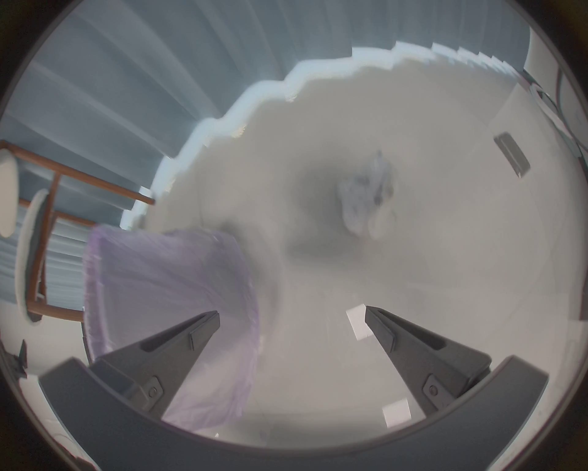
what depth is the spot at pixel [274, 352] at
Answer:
Along the camera's viewing axis, the spot at pixel [274, 352] is 25.4 cm out.
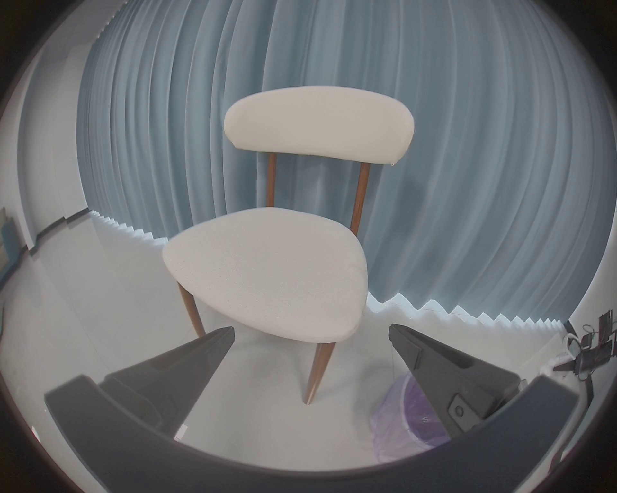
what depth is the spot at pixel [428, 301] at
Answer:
Along the camera's viewing axis, the spot at pixel [428, 301] is 73.2 cm out.
